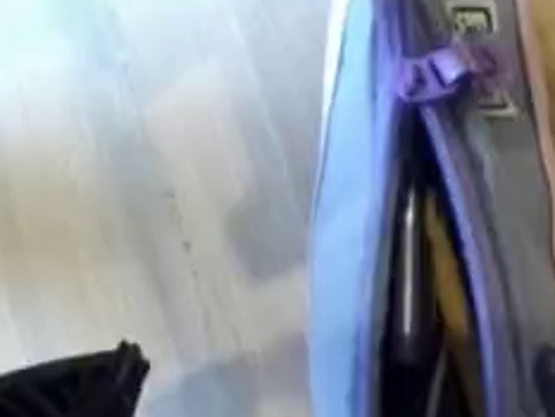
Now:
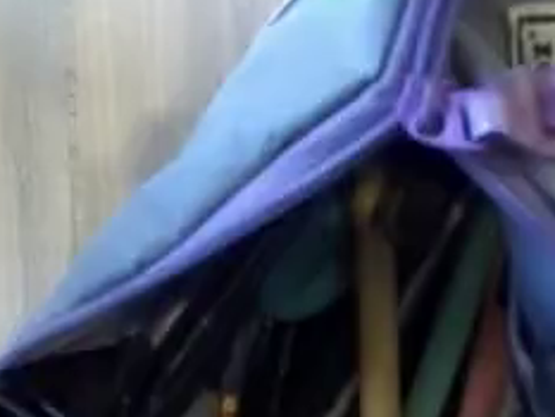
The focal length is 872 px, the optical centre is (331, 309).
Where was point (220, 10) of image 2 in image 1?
[262, 117]
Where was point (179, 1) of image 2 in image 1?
[231, 119]
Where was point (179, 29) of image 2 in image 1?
[237, 139]
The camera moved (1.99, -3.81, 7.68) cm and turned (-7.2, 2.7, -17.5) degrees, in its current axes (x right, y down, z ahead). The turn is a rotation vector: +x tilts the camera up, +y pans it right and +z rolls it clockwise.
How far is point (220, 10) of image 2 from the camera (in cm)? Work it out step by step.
In image 1: (262, 117)
Lens distortion: small
Corrected for the turn = (262, 117) rotated by (7.2, -2.7, 17.5) degrees = (298, -20)
Shift in x = 298 − 220 = 78 px
Pixels from centre = 298 − 331 = -33 px
Depth = (focal length × move right − pixels from centre × move ahead) / shift = (872 × 1.99 − (-33) × 7.68) / 78 = (1735.28 − (-253.44)) / 78 = 1988.72 / 78 = 25.5 cm
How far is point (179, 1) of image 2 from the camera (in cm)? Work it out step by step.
In image 1: (231, 119)
Lens distortion: small
Corrected for the turn = (231, 119) rotated by (7.2, -2.7, 17.5) degrees = (267, -28)
Shift in x = 267 − 179 = 88 px
Pixels from centre = 267 − 331 = -64 px
Depth = (focal length × move right − pixels from centre × move ahead) / shift = (872 × 1.99 − (-64) × 7.68) / 88 = (1735.28 − (-491.52)) / 88 = 2226.8 / 88 = 25.3 cm
